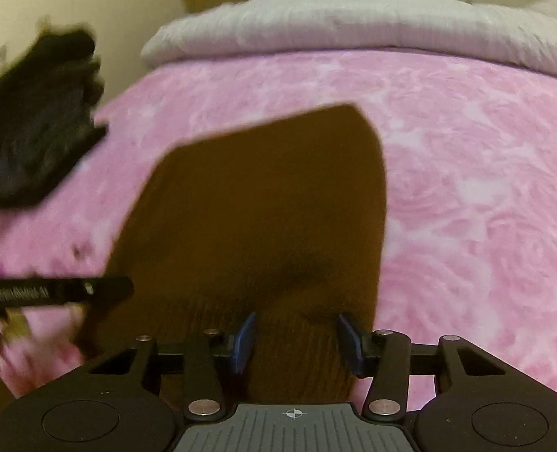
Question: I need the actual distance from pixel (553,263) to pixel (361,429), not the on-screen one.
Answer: 0.243 m

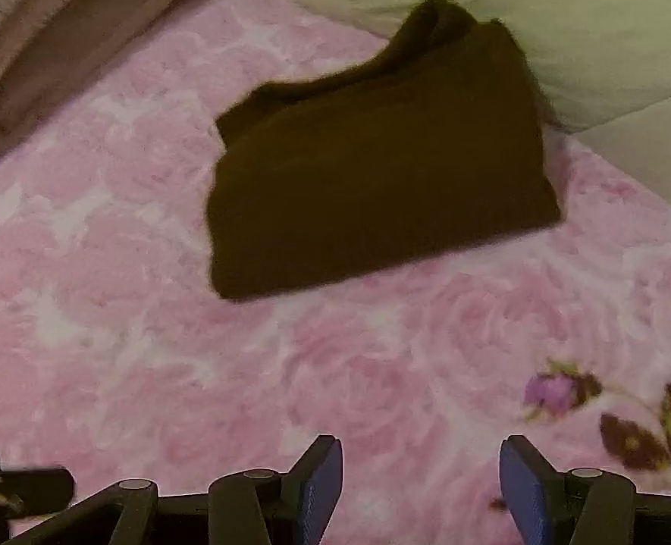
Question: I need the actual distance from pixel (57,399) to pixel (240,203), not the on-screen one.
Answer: 0.229 m

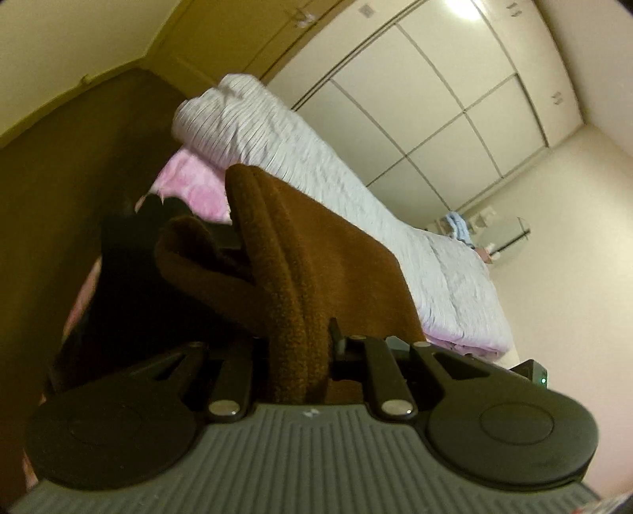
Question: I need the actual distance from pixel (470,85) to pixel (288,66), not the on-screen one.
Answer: 1.328 m

